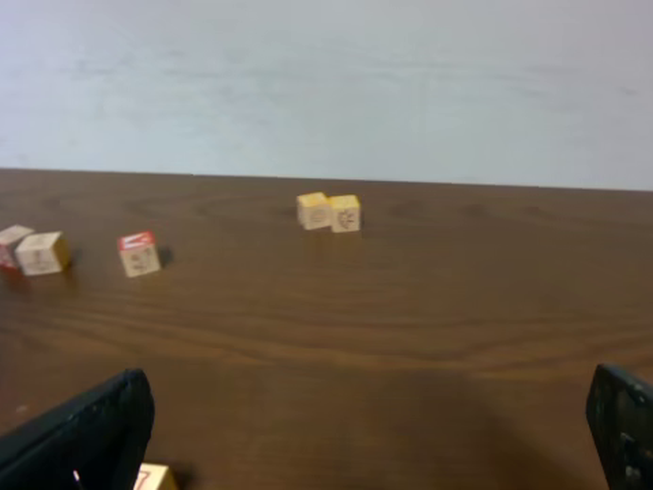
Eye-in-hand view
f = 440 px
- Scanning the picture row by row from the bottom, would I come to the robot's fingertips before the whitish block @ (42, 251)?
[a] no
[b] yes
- b
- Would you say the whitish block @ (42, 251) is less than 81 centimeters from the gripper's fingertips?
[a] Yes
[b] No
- a
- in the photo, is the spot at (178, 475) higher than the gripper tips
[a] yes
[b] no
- b
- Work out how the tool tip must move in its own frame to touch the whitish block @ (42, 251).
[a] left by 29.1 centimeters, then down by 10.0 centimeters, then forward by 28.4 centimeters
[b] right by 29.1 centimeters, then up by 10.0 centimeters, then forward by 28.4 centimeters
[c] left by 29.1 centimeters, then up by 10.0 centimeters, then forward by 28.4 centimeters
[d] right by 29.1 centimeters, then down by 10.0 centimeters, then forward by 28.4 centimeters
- a
